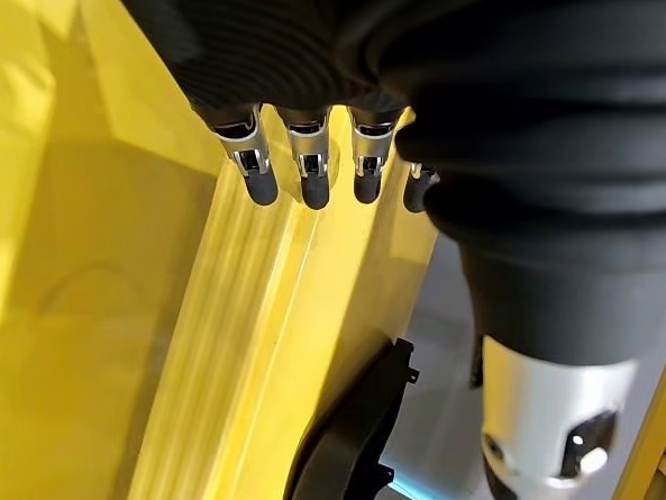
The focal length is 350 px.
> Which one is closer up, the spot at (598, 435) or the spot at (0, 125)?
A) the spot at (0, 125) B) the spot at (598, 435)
B
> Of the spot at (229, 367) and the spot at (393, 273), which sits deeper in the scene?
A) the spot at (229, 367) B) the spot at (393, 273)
B
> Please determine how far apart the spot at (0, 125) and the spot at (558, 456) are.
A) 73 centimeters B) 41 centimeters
B
